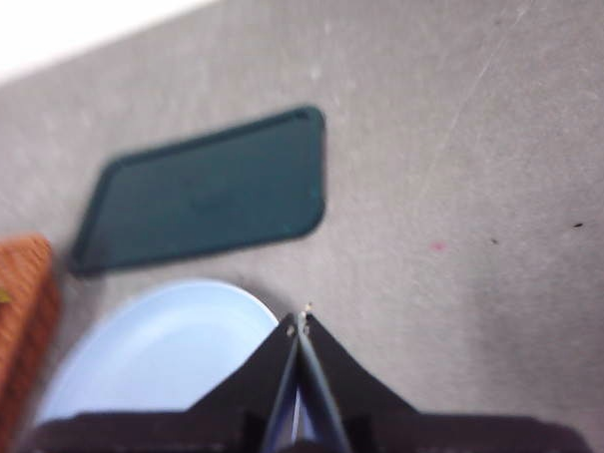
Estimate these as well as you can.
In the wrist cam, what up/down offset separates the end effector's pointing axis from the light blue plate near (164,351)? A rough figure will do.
14 cm down
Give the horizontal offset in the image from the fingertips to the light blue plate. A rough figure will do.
11 cm left
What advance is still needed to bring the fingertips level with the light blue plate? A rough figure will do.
20 cm
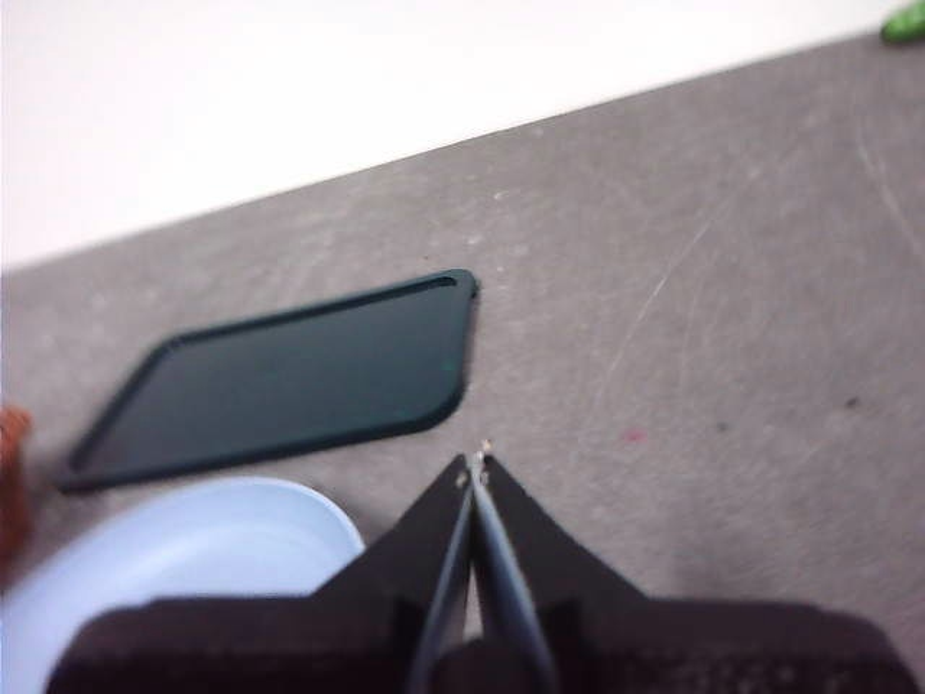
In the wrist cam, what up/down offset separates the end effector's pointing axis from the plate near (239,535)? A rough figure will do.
13 cm down
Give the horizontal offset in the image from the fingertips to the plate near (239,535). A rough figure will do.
11 cm left
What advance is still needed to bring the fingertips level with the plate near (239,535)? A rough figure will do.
16 cm
